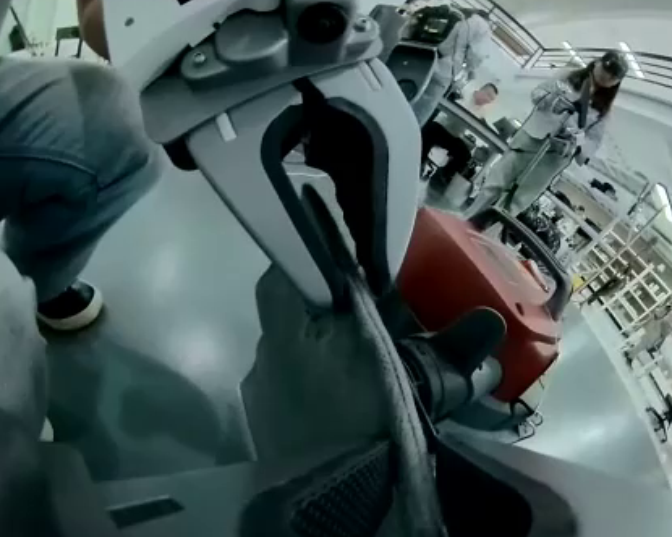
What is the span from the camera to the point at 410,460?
77 millimetres

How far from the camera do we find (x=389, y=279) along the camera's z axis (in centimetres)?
11.2

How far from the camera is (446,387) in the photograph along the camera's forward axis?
12.2cm

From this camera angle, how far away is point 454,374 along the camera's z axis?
5.01 inches

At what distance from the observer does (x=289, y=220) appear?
10.2 cm

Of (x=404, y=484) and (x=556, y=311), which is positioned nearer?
(x=404, y=484)

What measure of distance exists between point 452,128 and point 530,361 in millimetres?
2833

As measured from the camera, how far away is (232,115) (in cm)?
9.3

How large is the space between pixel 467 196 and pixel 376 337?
7.919ft

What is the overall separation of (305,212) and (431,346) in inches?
4.16

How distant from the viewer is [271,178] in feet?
0.33

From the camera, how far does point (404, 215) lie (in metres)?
0.11

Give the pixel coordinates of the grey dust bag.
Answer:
[316,369]

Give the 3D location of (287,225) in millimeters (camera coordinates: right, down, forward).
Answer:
(-19, -17, 102)

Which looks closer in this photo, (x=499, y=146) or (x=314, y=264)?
(x=314, y=264)

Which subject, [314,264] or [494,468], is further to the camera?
[314,264]

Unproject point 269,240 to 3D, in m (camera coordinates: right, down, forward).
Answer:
(-0.026, -0.011, 0.101)

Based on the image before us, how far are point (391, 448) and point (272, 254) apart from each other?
3.65 inches
